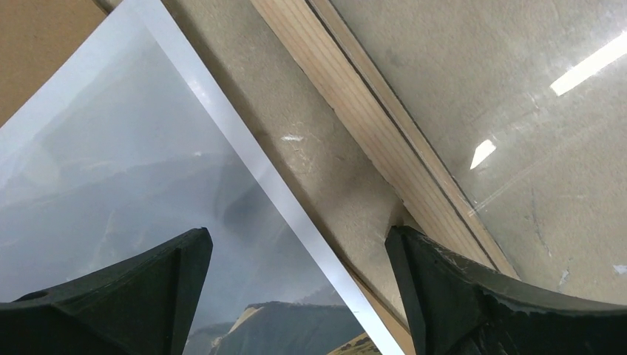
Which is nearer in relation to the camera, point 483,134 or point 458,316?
point 458,316

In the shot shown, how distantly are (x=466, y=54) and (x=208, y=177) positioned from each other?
0.124 meters

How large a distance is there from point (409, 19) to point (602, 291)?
15.0 centimetres

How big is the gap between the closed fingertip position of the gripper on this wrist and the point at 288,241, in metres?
0.016

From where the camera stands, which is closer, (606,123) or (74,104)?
(606,123)

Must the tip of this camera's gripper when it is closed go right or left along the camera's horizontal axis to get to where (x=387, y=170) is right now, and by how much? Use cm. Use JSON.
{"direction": "right", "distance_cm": 3.8}

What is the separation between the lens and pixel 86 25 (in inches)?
5.30

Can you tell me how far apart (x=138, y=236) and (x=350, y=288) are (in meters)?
0.123

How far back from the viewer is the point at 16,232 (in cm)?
19.7

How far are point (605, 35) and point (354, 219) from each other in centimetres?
11.4

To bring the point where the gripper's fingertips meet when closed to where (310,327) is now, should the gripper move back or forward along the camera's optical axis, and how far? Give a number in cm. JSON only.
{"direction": "forward", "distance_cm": 3.7}

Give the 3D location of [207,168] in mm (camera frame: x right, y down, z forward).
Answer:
(-53, -6, 153)

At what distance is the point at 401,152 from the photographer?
5.31 inches

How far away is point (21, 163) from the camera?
173mm

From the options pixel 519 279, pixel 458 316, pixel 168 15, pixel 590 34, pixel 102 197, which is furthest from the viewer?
pixel 102 197

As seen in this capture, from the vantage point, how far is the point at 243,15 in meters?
0.123

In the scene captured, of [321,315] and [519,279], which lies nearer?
[519,279]

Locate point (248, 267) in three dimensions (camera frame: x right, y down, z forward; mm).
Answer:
(-39, 48, 174)

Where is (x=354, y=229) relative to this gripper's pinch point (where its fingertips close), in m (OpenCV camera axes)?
(0.025, -0.001, 0.007)

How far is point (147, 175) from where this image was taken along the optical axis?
161 millimetres

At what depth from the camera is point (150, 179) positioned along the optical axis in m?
0.162

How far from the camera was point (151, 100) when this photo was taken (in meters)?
0.144

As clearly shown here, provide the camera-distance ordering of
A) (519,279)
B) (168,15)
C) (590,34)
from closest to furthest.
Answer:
(590,34), (168,15), (519,279)

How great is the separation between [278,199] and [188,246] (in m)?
0.047

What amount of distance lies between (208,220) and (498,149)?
140 mm

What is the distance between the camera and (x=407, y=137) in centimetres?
13.2

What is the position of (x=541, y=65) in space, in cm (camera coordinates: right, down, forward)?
(8.0, -4.1, 11.2)
